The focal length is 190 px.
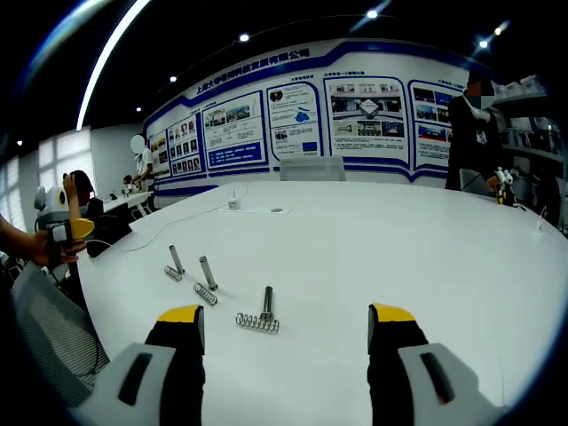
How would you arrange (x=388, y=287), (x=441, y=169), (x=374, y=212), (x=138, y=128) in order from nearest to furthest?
1. (x=388, y=287)
2. (x=374, y=212)
3. (x=441, y=169)
4. (x=138, y=128)

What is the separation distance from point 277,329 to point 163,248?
0.39 metres

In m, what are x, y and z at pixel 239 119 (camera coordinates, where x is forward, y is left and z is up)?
(2.342, 0.685, 1.441)

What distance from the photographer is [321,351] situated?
159 mm

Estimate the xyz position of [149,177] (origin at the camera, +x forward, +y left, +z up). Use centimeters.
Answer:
(219.5, 205.2, 63.0)

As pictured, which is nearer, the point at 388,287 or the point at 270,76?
the point at 388,287

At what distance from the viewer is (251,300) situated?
0.804ft

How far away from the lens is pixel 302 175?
47.27 inches

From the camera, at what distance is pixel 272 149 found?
2337 mm

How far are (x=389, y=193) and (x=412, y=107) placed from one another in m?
1.66

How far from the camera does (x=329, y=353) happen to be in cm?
15.5

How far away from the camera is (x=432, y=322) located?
153mm

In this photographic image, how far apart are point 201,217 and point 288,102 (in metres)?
2.04

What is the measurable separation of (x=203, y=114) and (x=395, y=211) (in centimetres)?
315.6

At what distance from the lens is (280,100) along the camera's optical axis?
6.691ft

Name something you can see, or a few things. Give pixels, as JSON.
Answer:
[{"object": "person", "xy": [475, 129]}]

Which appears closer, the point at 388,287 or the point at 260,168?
the point at 388,287

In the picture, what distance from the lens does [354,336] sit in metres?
0.17
